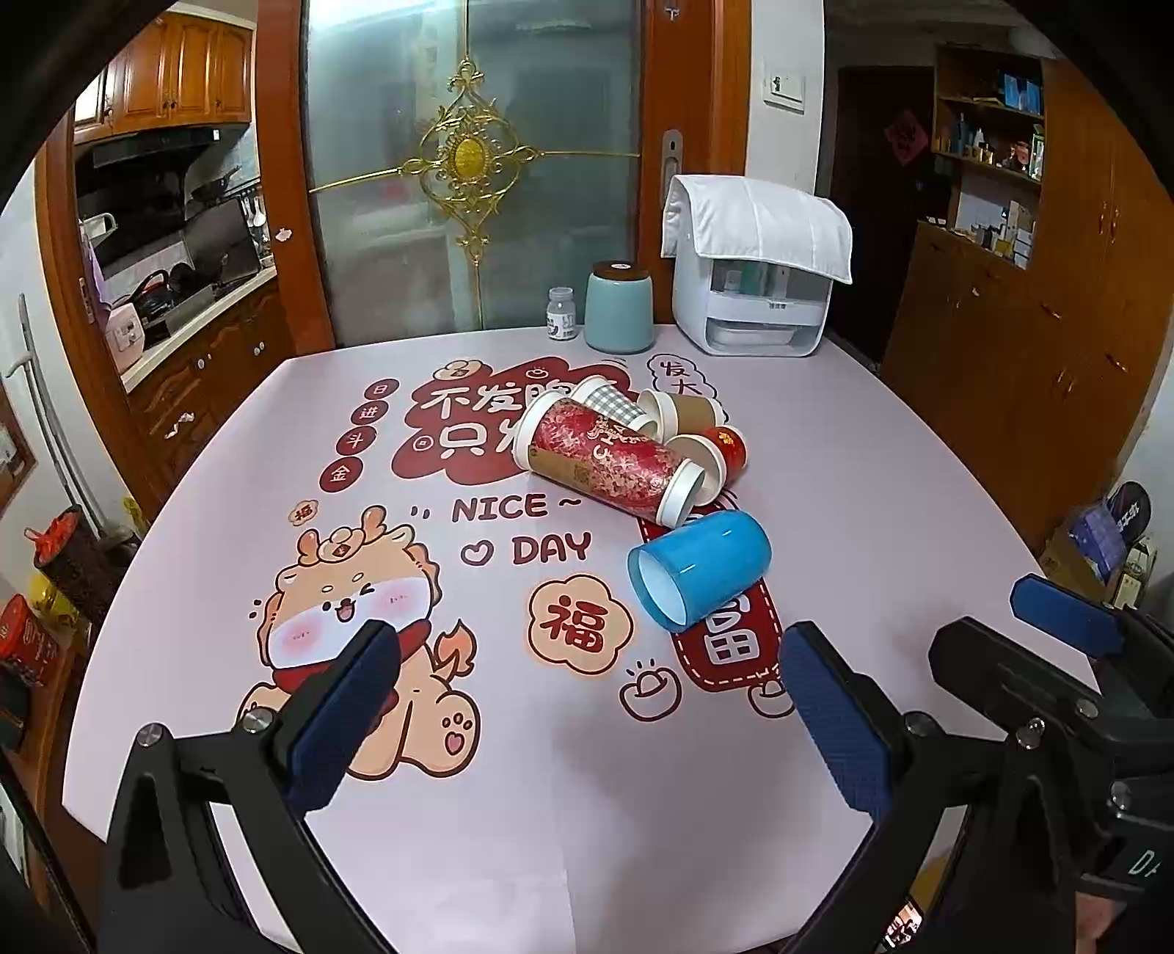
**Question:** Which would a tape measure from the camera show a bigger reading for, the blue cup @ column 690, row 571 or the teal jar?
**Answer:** the teal jar

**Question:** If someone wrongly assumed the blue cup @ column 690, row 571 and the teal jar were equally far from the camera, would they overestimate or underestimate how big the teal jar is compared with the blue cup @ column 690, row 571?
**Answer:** underestimate

